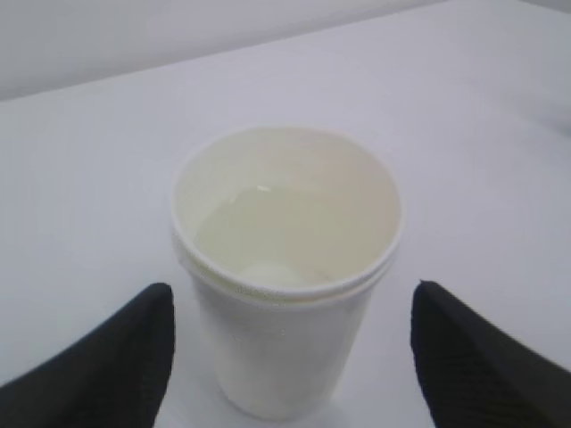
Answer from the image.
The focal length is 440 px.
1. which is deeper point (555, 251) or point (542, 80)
Point (542, 80).
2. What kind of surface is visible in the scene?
A plain, whitish, flat surface
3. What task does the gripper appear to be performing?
Approaching or grasping a cup
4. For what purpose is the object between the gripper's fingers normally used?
Holding beverages for drinking
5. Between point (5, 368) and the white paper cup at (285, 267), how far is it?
12.3 centimeters.
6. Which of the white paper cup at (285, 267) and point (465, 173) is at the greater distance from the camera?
Point (465, 173).
